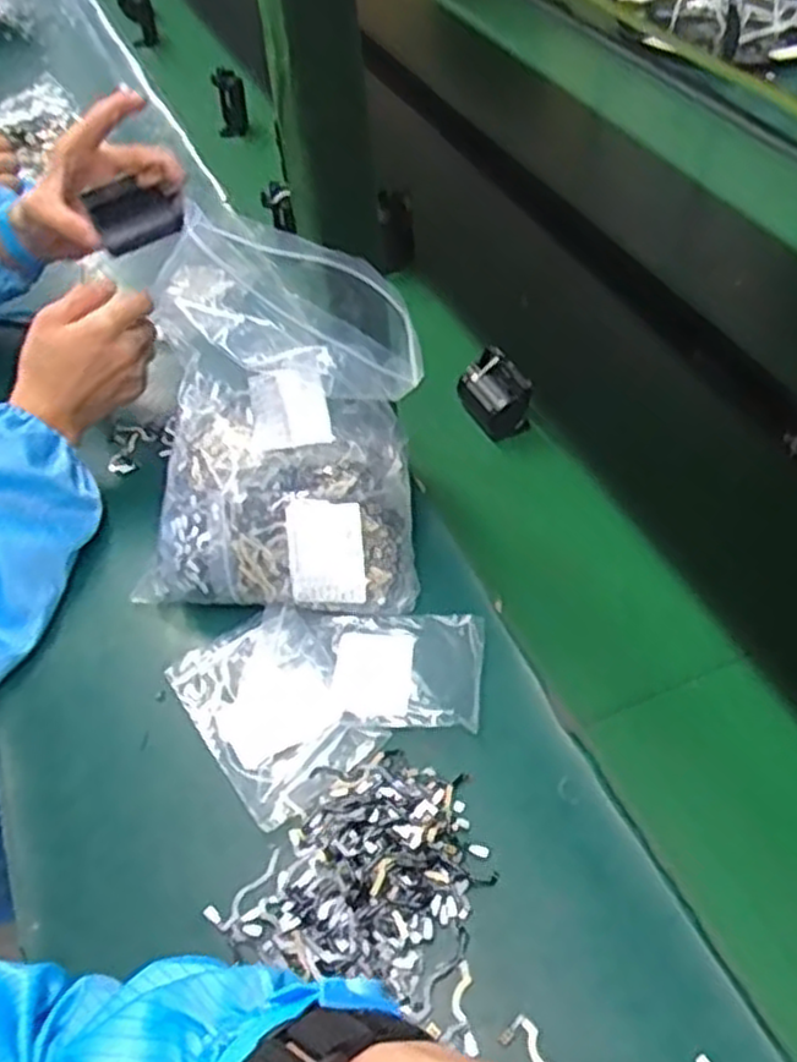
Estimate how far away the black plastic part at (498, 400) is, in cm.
75.1
